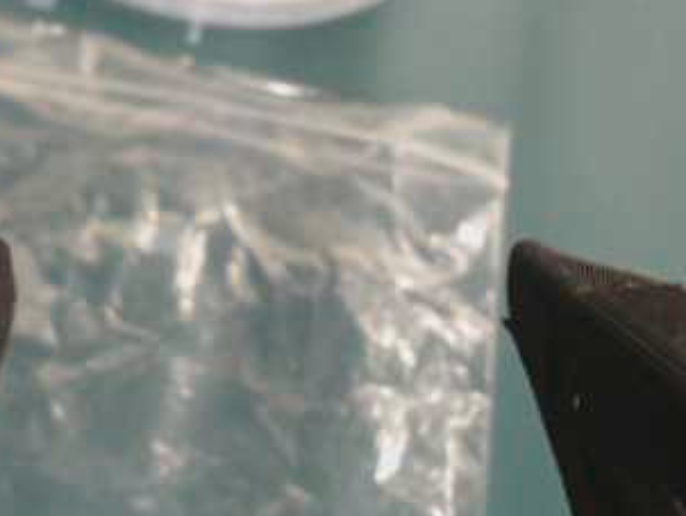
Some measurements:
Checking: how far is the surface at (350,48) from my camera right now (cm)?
about 43.9 cm

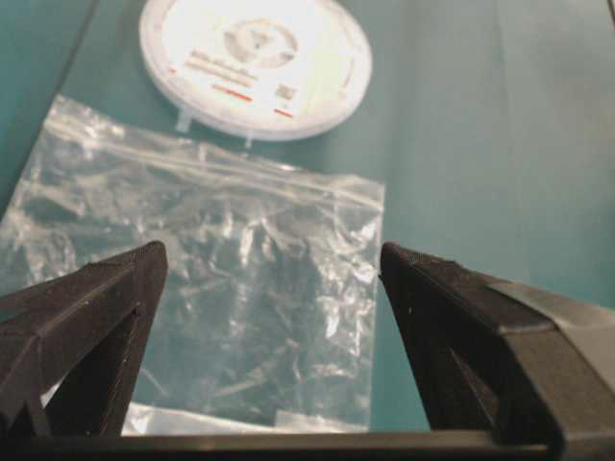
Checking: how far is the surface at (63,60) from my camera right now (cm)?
about 42.5 cm

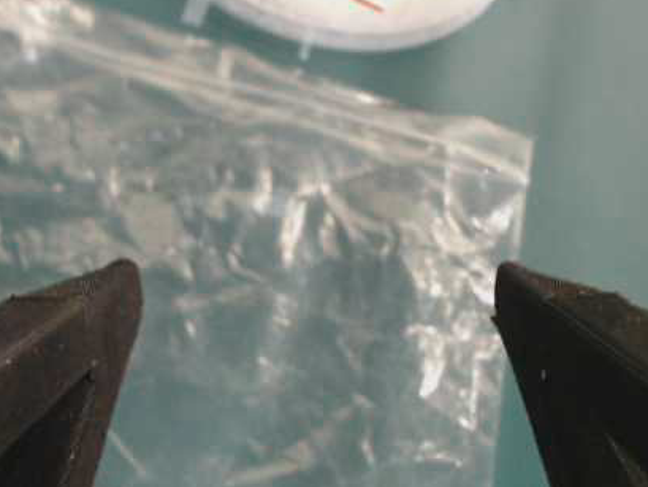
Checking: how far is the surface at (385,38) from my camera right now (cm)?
about 40.9 cm

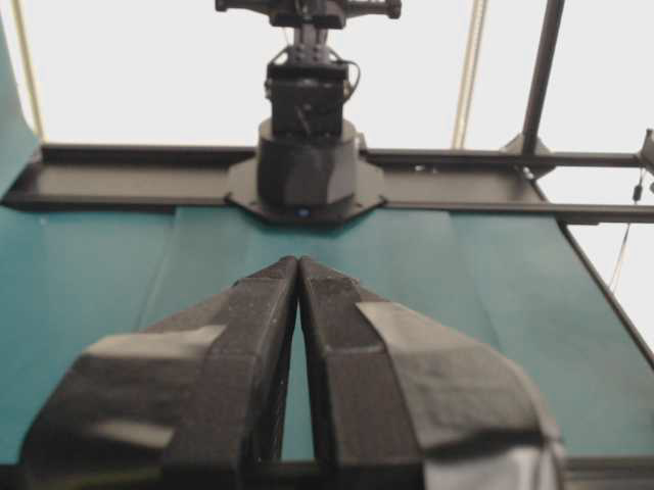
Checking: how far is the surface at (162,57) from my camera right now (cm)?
about 124.2 cm

